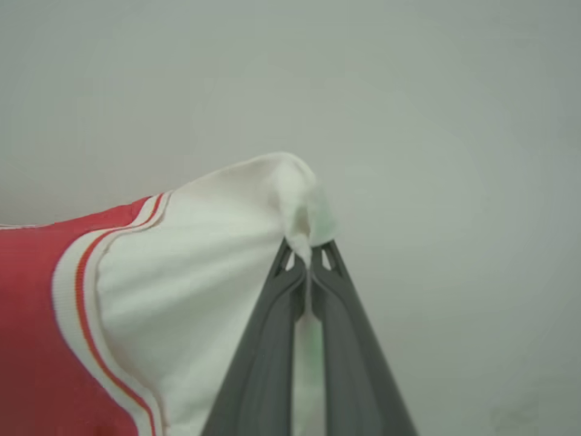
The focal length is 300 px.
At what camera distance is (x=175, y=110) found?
33.1cm

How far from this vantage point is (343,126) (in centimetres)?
31.8

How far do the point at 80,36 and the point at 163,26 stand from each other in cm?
9.4

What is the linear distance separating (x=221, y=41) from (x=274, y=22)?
58 millimetres

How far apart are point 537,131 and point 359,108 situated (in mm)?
190

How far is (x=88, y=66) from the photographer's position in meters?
0.322

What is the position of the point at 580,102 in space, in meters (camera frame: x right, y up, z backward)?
(0.299, 0.120, -0.277)

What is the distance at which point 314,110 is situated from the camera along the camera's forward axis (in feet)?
1.035

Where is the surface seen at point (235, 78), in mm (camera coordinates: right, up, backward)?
(-58, 148, -312)

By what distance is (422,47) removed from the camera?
28.4 cm

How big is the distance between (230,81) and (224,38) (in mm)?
41

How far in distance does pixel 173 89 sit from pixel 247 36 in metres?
0.097

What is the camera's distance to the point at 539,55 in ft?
0.884

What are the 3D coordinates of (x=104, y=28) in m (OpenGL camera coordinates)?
(-0.196, 0.199, -0.308)

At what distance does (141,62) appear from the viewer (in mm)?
315

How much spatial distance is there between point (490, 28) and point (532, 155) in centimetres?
13.9

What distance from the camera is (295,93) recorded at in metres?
0.312

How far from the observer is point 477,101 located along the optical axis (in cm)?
29.2
